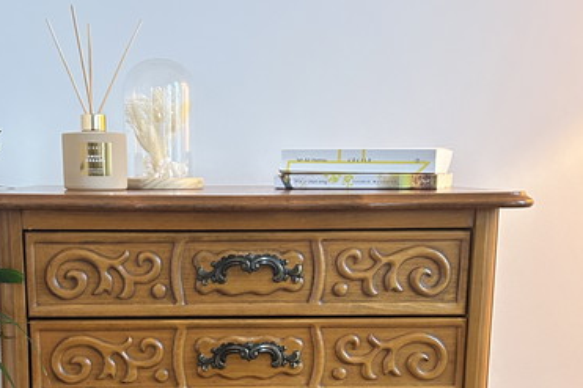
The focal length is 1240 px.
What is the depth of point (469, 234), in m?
1.362
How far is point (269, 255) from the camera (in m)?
1.360
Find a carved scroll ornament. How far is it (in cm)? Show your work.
Location: (102, 272)
Endpoints: (46, 274), (161, 270)
Size in pixels = √((161 - 46)² + (274 - 270)²) = 115 px
True size ≈ 12.6 cm
Depth = focal length × true size / size in pixels = 1240 × 12.6 / 115 = 135.9 cm
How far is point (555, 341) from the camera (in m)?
1.825
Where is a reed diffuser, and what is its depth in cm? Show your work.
Location: (93, 137)
Endpoints: (71, 5), (98, 189)
Size in pixels = √((98 - 71)² + (189 - 5)²) = 186 px
True size ≈ 22.0 cm
Depth = focal length × true size / size in pixels = 1240 × 22.0 / 186 = 146.7 cm
